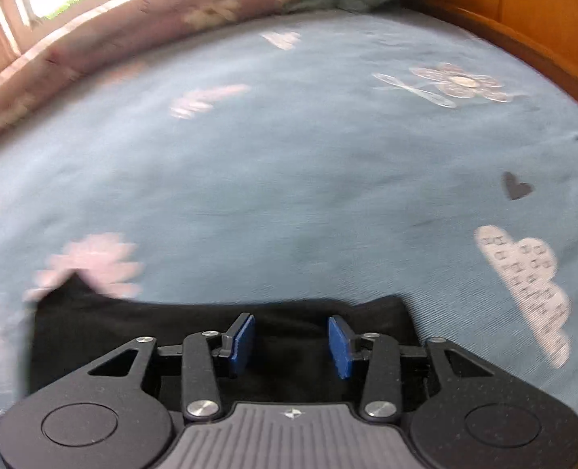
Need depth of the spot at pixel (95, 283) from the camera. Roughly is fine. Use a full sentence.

The camera is separated from the spot at pixel (95, 283) by 21 cm.

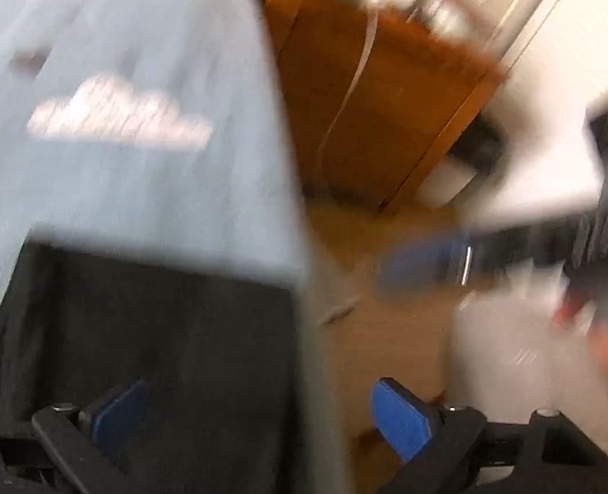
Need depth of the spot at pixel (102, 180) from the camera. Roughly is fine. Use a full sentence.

The camera is separated from the spot at pixel (102, 180) by 24 cm.

